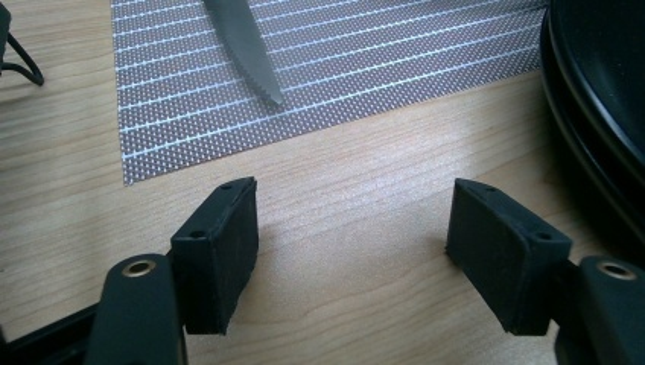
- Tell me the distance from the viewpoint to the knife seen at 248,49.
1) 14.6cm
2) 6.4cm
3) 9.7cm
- 1)
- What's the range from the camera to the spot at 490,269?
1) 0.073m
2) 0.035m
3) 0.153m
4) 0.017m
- 1)
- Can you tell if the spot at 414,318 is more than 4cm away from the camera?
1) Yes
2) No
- 1)
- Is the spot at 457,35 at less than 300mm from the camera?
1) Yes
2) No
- 1)
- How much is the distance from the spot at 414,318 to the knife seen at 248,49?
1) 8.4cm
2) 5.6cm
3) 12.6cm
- 3)
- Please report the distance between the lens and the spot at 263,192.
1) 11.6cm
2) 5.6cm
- 1)
